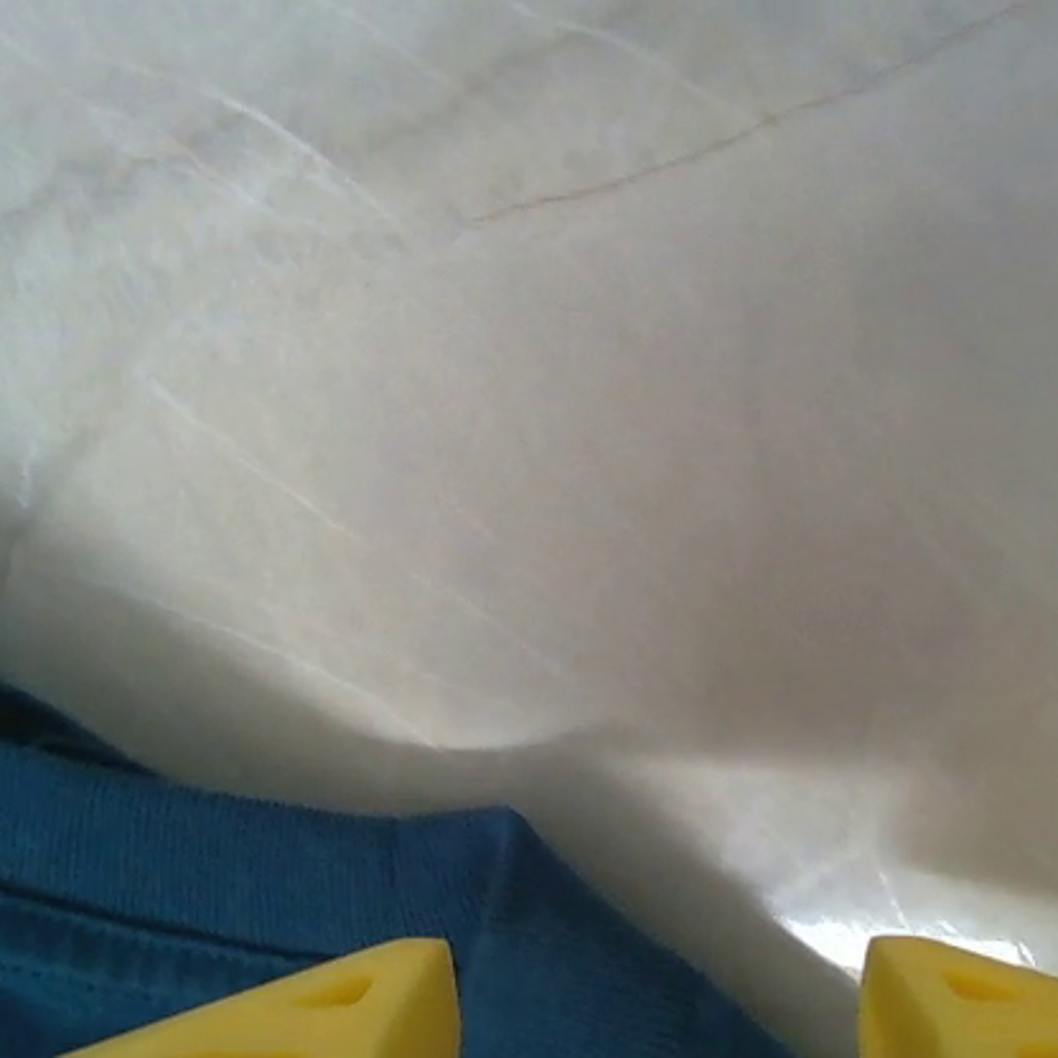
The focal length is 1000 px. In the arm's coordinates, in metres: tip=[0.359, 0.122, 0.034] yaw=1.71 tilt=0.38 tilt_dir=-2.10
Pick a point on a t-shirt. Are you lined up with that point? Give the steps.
T-shirt: at (219, 916)
Going straight down, the gripper lands at: (710, 882)
Gap right in the image ≈ -0.054 m
Gap up in the image ≈ -0.005 m
Image right, in the arm's axes = (cos(yaw), sin(yaw)) = (cos(1.71), sin(1.71)) = (-0.139, 0.990)
Image up, in the arm's axes = (-sin(yaw), cos(yaw)) = (-0.990, -0.139)
Move = gap right × image right + gap up × image up = -0.054 × (-0.139, 0.990) + (-0.005) × (-0.990, -0.139) = (0.012, -0.053) m
Goal = tip + move = (0.359, 0.122) + (0.012, -0.053) = (0.371, 0.069) m
Length of the move = √(0.012² + (-0.053)²) = 0.054 m
Lined up (within 0.02 m)? 0.054 ≥ 0.02, so no
